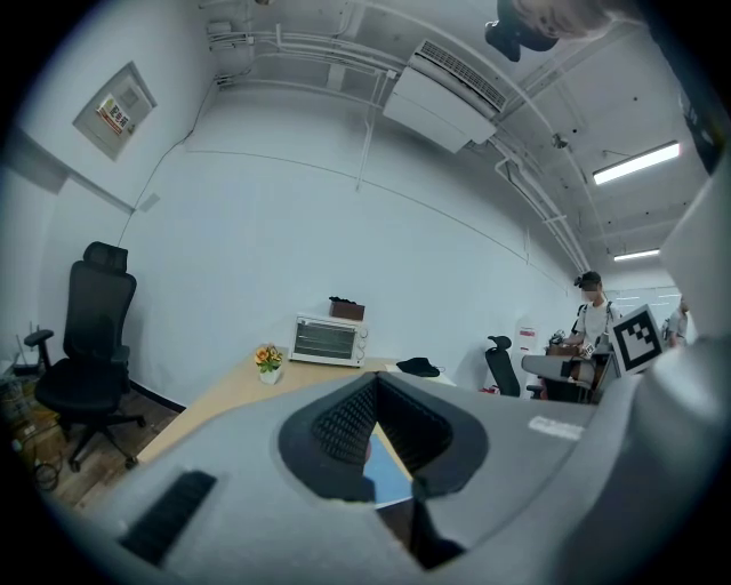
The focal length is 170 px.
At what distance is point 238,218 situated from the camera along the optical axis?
3.245 feet

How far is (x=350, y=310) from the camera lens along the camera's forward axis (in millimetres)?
1042

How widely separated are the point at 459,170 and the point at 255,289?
235.5cm

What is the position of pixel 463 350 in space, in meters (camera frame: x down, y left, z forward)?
(0.585, -0.895, 1.498)

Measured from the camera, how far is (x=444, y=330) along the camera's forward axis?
1437 mm

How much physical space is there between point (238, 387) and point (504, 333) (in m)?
2.408

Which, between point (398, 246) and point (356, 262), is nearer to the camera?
point (356, 262)

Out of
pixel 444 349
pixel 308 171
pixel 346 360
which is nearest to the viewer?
pixel 346 360

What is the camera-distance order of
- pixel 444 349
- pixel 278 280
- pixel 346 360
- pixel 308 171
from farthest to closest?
pixel 444 349, pixel 308 171, pixel 278 280, pixel 346 360

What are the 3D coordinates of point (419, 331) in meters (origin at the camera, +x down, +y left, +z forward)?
(0.346, -0.404, 1.357)

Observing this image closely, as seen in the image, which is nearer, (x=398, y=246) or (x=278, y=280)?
(x=278, y=280)

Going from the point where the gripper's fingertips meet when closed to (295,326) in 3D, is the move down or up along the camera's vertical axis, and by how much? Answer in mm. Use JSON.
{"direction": "down", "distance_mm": 137}

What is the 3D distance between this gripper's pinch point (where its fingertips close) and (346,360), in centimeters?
88.2

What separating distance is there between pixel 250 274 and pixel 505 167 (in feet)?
8.937

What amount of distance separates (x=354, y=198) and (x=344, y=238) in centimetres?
35.0

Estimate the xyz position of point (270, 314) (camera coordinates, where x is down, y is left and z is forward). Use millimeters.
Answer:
(166, 659, 1037)

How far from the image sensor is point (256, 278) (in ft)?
3.347

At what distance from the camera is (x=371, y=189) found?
1300 millimetres

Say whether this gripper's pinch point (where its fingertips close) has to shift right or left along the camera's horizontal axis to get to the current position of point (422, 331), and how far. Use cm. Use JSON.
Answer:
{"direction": "right", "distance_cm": 41.8}

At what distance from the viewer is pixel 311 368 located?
2.673 ft

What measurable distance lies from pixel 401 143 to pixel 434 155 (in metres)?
0.402

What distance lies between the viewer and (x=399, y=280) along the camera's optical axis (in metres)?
1.322

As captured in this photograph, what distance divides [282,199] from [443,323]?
163.5 centimetres

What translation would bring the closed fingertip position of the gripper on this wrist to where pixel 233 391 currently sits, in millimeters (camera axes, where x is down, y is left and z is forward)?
(287, 464, 327)

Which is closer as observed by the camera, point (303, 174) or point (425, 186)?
point (303, 174)

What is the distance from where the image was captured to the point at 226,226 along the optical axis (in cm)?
96.2

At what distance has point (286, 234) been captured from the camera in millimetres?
1091
